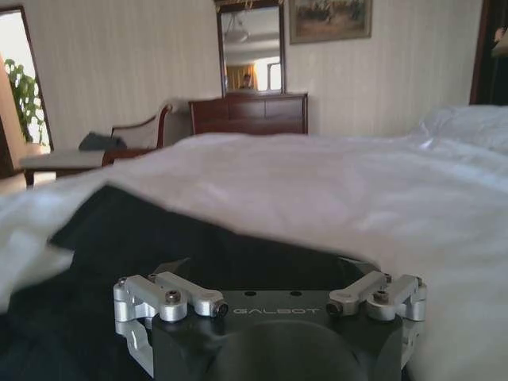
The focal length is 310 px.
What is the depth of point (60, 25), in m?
3.560
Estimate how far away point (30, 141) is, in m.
4.620
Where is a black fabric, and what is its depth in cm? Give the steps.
Location: (94, 142)
Edge pixels: (82, 141), (124, 141)
Size in the image = 124 - 82 = 42 px
True size ≈ 45.2 cm
Depth = focal length * true size / size in the image = 310 * 45.2 / 42 = 333.6 cm
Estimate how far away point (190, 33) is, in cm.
332.7
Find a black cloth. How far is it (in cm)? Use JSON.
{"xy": [57, 327], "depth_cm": 19.1}
